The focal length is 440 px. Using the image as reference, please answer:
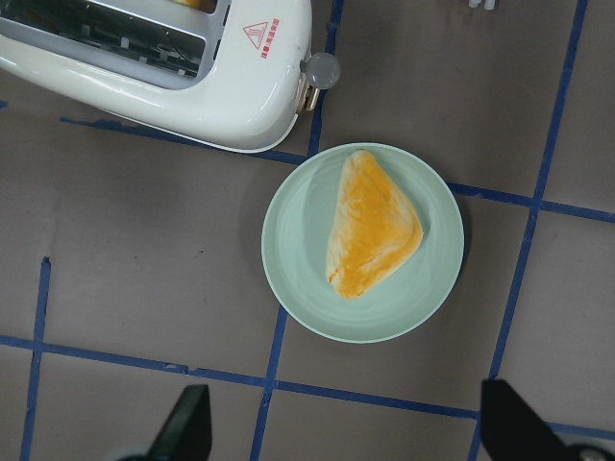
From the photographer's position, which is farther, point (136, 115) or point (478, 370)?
point (478, 370)

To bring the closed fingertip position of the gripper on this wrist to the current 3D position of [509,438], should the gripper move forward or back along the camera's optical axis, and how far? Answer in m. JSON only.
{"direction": "back", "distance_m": 0.035}

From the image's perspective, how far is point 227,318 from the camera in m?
0.463

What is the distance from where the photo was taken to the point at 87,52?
0.921ft

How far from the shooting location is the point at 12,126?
1.420 ft

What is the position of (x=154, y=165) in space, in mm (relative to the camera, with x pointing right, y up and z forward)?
(-158, 62, 442)

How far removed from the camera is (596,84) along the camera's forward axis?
44.4cm

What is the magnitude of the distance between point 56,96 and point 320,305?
332 millimetres

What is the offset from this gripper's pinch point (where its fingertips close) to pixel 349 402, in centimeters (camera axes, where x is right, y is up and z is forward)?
(2.8, -12.9, 31.8)

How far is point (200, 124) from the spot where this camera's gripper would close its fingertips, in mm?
201

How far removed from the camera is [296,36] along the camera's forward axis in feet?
0.932

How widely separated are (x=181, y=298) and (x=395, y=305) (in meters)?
0.221

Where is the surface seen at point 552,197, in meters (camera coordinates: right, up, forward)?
(0.246, 0.031, 0.457)

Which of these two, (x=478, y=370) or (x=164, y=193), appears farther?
(x=478, y=370)

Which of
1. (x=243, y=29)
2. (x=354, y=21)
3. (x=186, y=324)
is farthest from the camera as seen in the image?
(x=186, y=324)

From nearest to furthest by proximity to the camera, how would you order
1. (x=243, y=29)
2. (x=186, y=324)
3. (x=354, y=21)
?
(x=243, y=29) → (x=354, y=21) → (x=186, y=324)

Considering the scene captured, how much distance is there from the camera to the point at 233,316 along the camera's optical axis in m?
0.463

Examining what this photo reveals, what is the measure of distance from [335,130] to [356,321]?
19.5cm

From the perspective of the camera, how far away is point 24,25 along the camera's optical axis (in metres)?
0.277

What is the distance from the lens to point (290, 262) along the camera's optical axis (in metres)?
0.448

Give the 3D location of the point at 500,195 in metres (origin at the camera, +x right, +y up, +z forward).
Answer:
(0.191, 0.033, 0.455)

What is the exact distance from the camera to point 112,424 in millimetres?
473

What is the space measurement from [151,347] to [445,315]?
0.310 metres

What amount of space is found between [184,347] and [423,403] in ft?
0.864

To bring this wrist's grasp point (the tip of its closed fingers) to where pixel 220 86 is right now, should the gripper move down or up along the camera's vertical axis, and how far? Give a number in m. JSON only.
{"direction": "up", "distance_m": 0.150}

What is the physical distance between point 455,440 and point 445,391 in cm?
5.9

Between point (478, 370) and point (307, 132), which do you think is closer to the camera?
point (307, 132)
